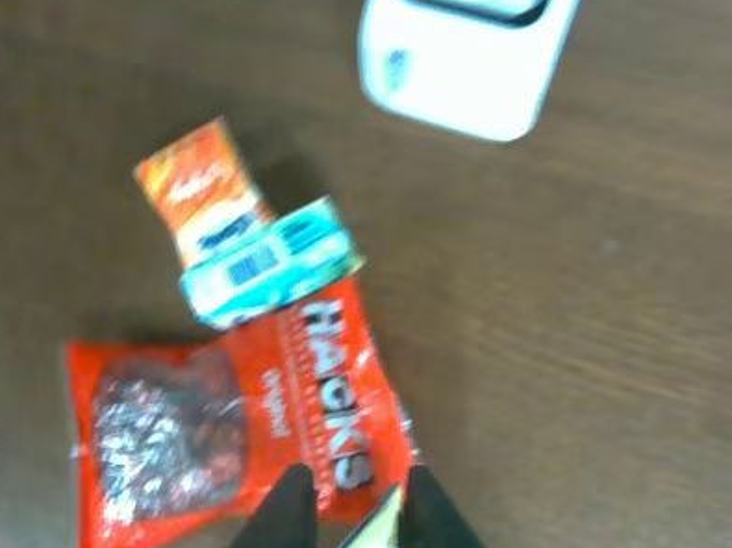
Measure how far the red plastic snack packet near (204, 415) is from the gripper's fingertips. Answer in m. roughly 0.194 metres
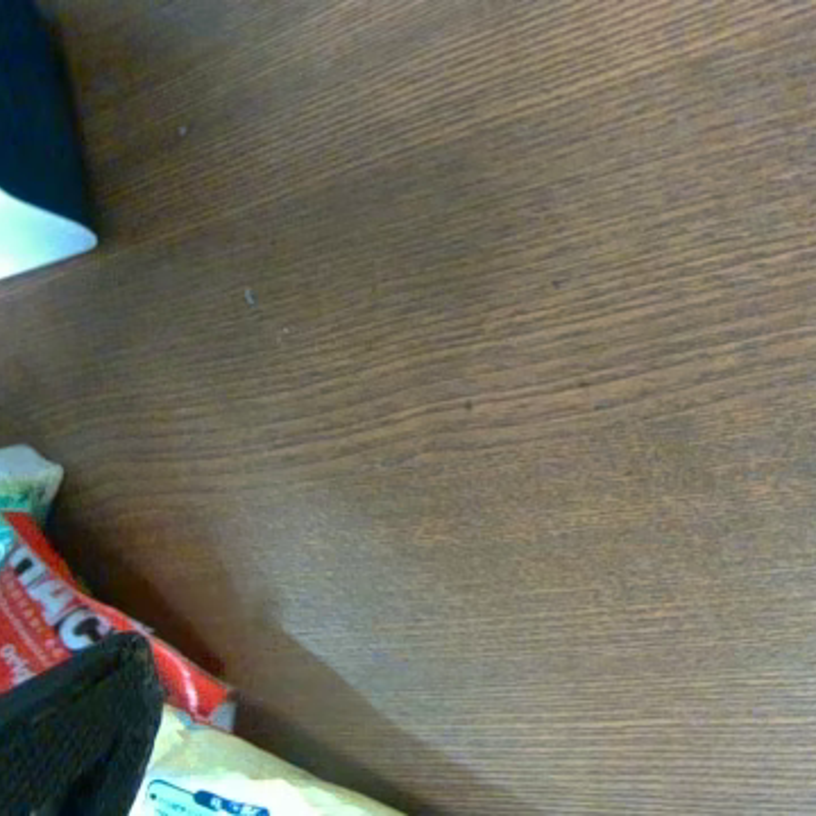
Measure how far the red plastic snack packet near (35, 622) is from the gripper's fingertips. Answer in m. roughly 0.281 metres
